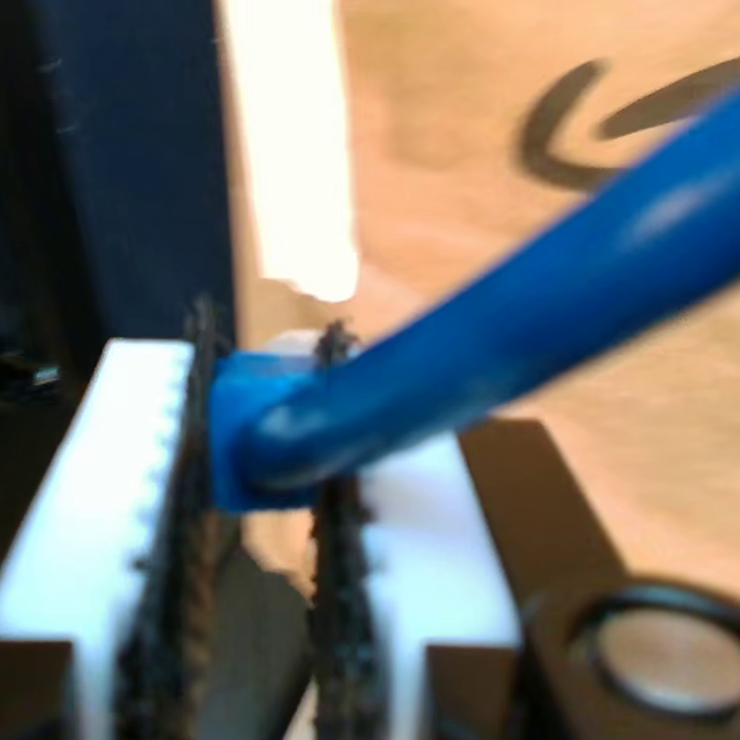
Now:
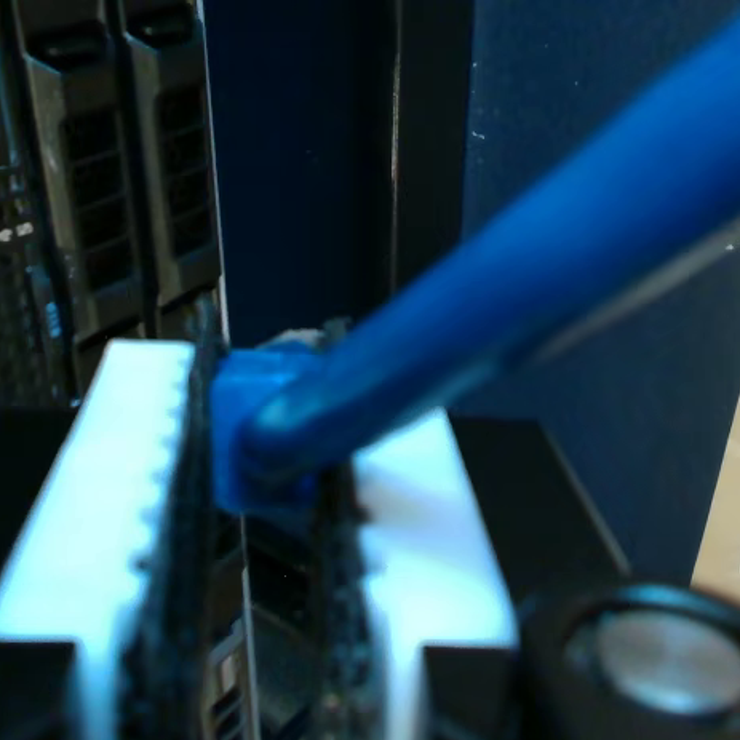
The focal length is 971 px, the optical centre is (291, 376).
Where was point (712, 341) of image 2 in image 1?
[211, 115]
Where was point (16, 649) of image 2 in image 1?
on the gripper
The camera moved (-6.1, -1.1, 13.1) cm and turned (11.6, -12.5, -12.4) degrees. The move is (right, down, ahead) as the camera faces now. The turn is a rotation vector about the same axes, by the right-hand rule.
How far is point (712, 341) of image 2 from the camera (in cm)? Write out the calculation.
In image 1: (211, 115)
Lens distortion: small
Corrected for the turn = (211, 115) rotated by (-11.6, 12.5, 12.4) degrees = (458, 327)
Disparity in x = 458 − 712 = -254 px
Pixels from centre = 458 − 291 = 167 px
Depth = (focal length × move right − pixels from centre × move ahead) ÷ disparity = (971 × (-6.1) − 167 × 13.1) ÷ (-254) = (-5923.1 − 2187.7) ÷ (-254) = -8110.8 ÷ (-254) = 31.9 cm
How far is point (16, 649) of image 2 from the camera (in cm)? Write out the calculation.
In image 1: it moves with the camera, so can't triangulate
Depth ≈ 6.6 cm
